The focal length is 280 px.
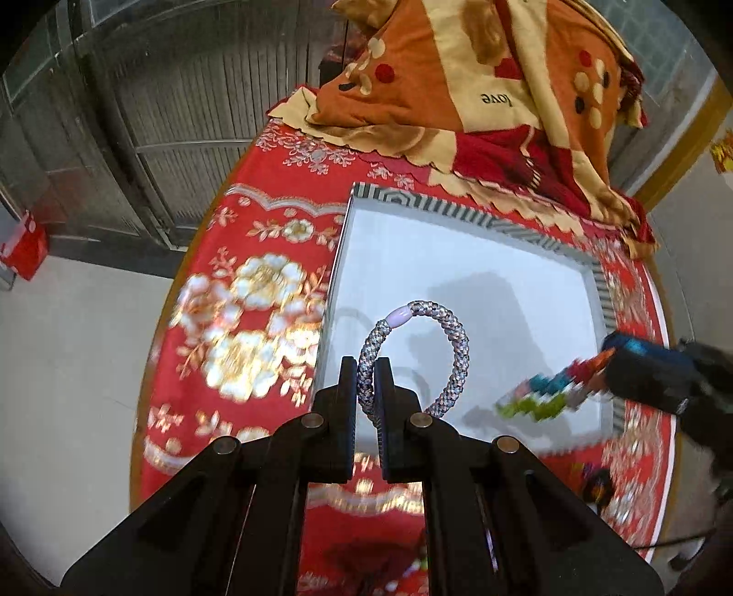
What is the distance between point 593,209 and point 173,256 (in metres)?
1.501

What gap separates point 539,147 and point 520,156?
2.36 inches

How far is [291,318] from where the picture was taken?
9.04 inches

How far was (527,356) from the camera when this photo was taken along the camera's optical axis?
0.794 ft

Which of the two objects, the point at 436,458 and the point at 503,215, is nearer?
the point at 436,458

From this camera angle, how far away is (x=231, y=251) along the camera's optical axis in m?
0.242

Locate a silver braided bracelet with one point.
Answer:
[458,349]

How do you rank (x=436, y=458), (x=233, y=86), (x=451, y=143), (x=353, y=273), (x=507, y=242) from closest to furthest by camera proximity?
(x=436, y=458) < (x=353, y=273) < (x=507, y=242) < (x=451, y=143) < (x=233, y=86)

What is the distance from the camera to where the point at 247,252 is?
247 millimetres

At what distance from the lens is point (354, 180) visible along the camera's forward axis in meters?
0.310

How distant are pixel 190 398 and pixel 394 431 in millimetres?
184

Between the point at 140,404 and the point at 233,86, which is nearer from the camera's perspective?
the point at 140,404

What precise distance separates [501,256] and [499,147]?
7.32 inches

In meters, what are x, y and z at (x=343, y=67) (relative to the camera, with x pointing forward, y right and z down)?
(0.447, -0.042, -0.491)

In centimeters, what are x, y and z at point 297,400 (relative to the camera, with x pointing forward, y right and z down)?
(20.3, -5.0, 7.7)

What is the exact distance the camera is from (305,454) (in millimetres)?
69

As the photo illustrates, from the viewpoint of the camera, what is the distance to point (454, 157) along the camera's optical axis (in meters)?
0.325

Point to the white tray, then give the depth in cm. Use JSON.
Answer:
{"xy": [456, 210], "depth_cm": 26.6}

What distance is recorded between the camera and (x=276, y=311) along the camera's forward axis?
0.230 meters
